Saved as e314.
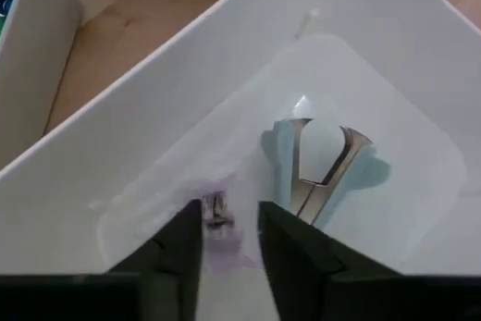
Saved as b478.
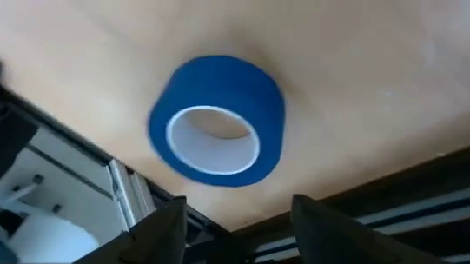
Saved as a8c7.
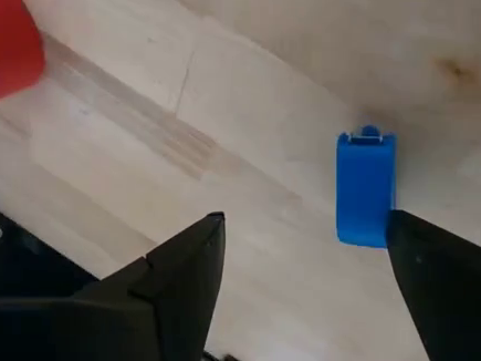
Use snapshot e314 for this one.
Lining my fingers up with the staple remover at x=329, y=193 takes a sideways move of 0.048 meters right.
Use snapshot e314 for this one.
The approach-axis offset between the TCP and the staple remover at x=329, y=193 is 0.024 meters.
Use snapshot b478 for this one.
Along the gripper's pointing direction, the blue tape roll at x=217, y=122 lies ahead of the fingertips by 0.050 meters.
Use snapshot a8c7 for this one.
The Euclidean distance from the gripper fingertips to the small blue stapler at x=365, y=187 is 0.022 meters.
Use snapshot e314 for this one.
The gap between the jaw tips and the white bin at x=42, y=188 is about 0.062 meters.
